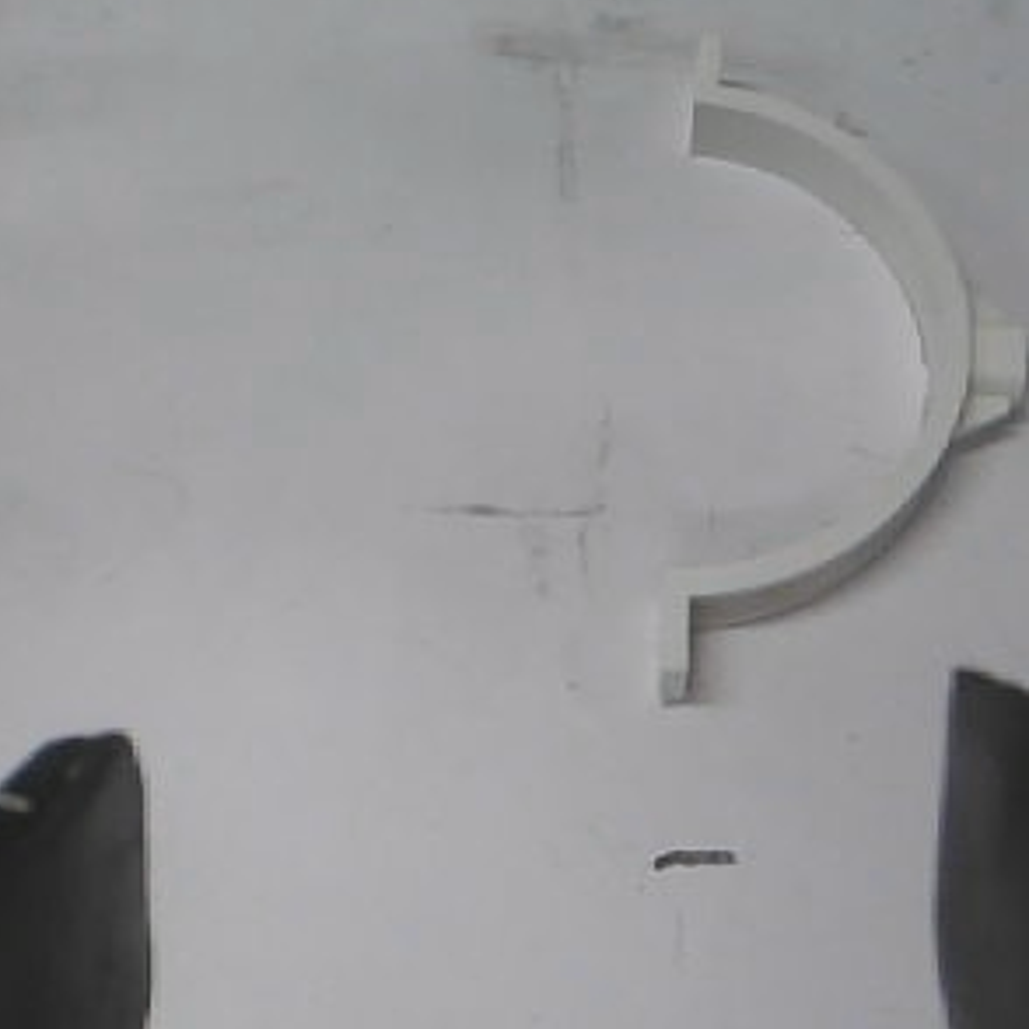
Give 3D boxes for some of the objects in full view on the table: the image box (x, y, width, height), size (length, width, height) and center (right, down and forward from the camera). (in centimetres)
white semicircular plastic part: [658, 38, 371, 666]; [14.5, 7.2, 2.0]; [7.0, -2.9, 36.3] cm

